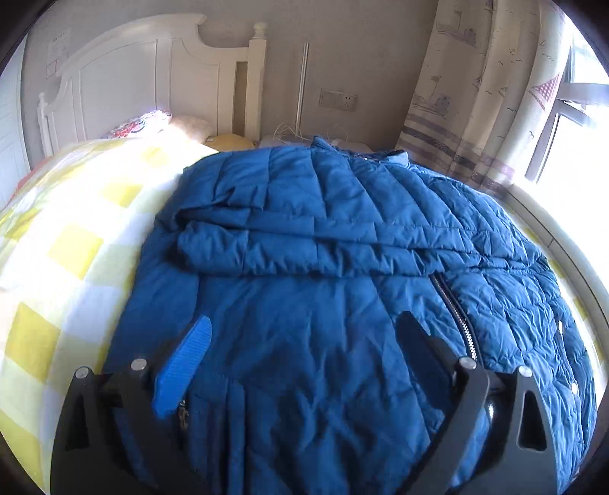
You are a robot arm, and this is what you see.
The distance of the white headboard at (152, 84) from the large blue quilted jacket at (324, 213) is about 46 inches.
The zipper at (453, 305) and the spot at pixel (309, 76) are 42 inches apart.
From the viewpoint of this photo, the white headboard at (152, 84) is 28 inches away.
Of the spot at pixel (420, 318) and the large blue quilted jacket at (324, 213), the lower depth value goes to the spot at pixel (420, 318).
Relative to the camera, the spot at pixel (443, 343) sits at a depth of 3 inches.
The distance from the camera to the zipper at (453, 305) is 7 inches.
